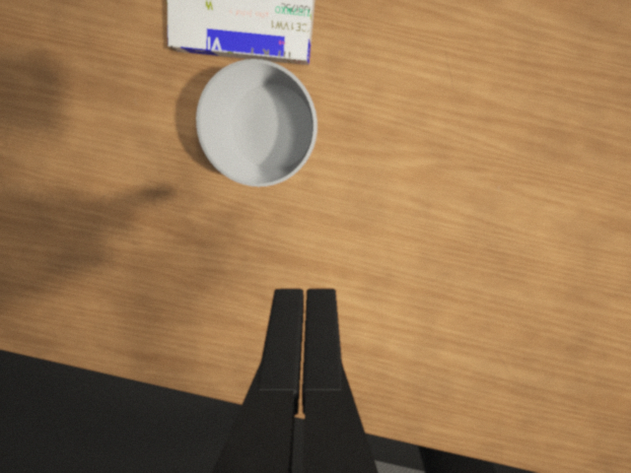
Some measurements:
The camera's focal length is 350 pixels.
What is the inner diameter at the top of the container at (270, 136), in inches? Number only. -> 3.3
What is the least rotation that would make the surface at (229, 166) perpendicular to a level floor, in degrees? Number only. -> 2
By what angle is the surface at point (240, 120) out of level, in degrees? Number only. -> 0
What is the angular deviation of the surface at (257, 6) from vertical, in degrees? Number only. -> 90
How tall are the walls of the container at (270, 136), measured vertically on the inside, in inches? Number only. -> 2.7
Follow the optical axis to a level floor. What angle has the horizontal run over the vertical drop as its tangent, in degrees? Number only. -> 16
